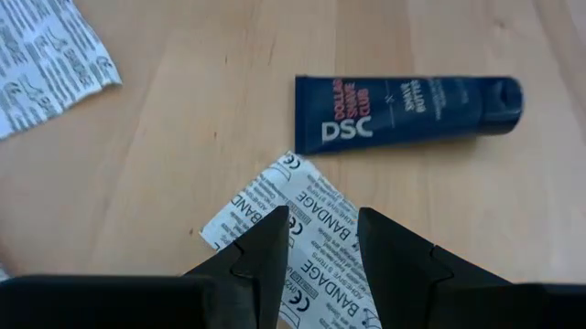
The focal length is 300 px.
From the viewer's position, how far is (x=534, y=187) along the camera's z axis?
148mm

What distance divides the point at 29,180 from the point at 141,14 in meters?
0.106

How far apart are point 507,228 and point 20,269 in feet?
0.673

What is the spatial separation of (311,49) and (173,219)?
0.118m

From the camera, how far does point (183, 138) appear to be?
0.140 meters

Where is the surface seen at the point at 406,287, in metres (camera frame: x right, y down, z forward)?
(0.026, 0.028, 0.069)

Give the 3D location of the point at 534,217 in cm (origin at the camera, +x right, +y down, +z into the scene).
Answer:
(11.5, 2.4, 14.1)

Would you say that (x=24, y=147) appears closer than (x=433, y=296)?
No

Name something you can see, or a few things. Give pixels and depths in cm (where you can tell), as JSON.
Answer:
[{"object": "dark DSC tube", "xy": [403, 113], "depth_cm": 13.5}, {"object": "silvery square packet", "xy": [266, 206]}]

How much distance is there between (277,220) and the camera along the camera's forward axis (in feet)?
0.295

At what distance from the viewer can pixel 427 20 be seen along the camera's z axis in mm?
190

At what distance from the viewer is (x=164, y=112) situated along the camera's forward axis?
144 mm

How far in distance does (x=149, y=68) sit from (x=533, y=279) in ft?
0.684

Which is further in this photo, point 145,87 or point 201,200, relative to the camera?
point 145,87

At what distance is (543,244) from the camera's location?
0.136 m

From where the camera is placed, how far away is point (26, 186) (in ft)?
0.404

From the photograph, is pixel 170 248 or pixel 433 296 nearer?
pixel 433 296

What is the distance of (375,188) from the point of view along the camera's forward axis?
139 mm
